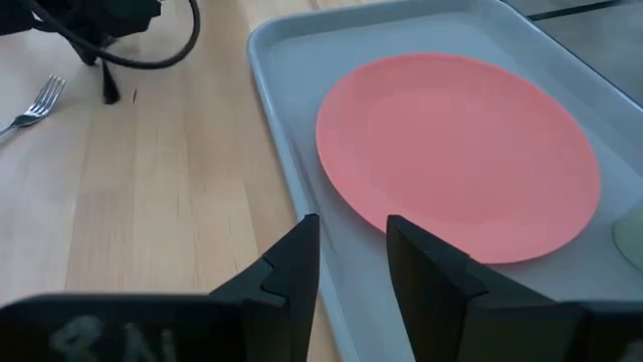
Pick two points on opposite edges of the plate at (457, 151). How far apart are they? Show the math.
Real size ≈ 24.4 cm
Opposite edges: (318, 110), (598, 199)
Size in pixels = √((598 − 318)² + (199 − 110)²) = 294 px
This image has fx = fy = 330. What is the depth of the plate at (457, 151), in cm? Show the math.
Distance from the camera = focal length × real size / size in pixels = 330 × 24.4 / 294 = 27.4 cm
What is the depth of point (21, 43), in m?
0.405
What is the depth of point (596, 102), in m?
0.353
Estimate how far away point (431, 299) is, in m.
0.072
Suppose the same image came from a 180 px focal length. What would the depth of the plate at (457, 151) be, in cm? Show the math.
Distance from the camera = focal length × real size / size in pixels = 180 × 24.4 / 294 = 14.9 cm
